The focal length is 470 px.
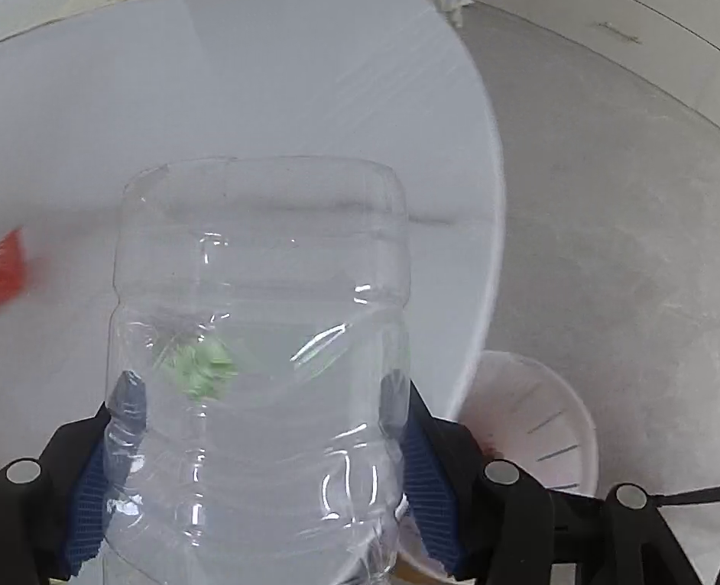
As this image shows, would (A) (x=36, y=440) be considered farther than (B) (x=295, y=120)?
No

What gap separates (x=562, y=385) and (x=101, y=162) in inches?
20.32

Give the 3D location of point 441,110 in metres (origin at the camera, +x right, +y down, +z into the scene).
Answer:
(0.073, -0.150, 0.373)

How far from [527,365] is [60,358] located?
45.4 centimetres

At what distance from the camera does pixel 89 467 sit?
7.2cm

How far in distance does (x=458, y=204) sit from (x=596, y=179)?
47.59 inches

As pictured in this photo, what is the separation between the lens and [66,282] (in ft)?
0.99

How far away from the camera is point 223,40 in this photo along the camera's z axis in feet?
1.43

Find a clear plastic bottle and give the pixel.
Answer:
(262, 446)

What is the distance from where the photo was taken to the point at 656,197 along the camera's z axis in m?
1.27

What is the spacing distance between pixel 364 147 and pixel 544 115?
1324 mm

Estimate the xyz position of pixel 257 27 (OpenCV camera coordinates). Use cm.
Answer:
(-10.0, -28.8, 44.5)

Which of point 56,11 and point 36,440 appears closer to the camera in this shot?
point 36,440

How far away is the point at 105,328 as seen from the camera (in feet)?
0.93

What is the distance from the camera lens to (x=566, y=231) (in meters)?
1.21

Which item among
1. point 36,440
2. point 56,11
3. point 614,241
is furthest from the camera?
point 614,241

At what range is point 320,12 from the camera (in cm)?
45.3

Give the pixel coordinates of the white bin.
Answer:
[546, 431]

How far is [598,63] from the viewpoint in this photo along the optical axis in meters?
1.57
